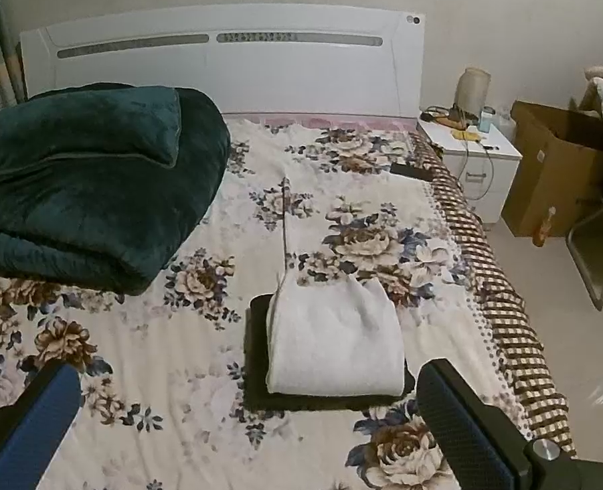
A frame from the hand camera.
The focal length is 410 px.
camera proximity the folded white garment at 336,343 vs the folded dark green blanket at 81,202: the folded white garment
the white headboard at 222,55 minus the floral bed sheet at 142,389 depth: 30.8 in
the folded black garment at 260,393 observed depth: 28.2 in
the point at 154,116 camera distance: 42.7 in
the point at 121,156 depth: 39.3 in
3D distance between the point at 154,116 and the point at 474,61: 54.4 in
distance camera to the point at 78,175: 35.8 in
